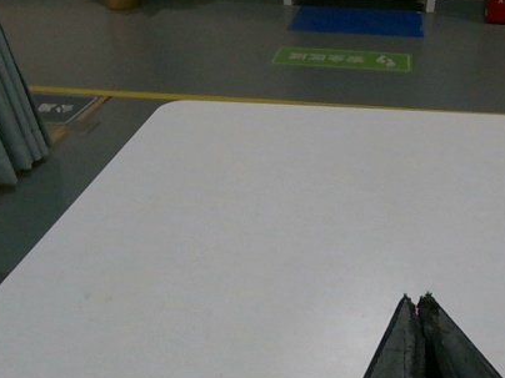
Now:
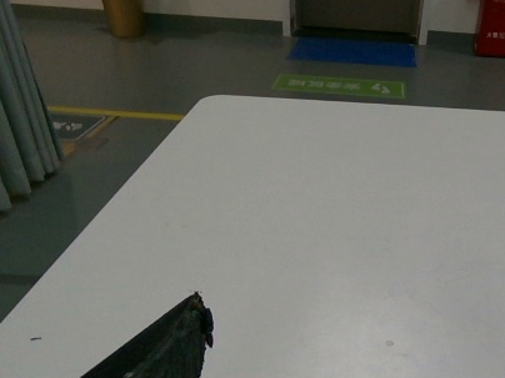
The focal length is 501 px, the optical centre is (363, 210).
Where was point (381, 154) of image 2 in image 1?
[367, 176]
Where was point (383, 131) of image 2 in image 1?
[371, 144]
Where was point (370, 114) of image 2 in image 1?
[358, 120]
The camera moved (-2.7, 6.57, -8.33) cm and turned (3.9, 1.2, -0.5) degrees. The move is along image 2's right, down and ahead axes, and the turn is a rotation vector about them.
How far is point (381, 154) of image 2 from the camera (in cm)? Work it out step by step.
Same point in image 1: (367, 176)
Lens distortion: small
Without the rotation = (367, 176) rotated by (-3.9, -1.2, 0.5) degrees = (357, 210)
Disparity in y = 210 - 154 = 56 px
Pixels from centre = 210 - 210 = 0 px
Depth = (focal length · move down - pixels from centre · move ahead) / disparity = (501 · 6.57 - 0 · (-8.33)) / 56 = (3291.57 - 0) / 56 = 3291.57 / 56 = 58.8 cm
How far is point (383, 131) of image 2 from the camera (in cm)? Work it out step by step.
Same point in image 1: (371, 144)
Lens distortion: small
Without the rotation = (371, 144) rotated by (-3.9, -1.2, 0.5) degrees = (361, 178)
Disparity in y = 178 - 131 = 47 px
Pixels from centre = 178 - 210 = -32 px
Depth = (focal length · move down - pixels from centre · move ahead) / disparity = (501 · 6.57 - (-32) · (-8.33)) / 47 = (3291.57 - 266.56) / 47 = 3025.01 / 47 = 64.4 cm
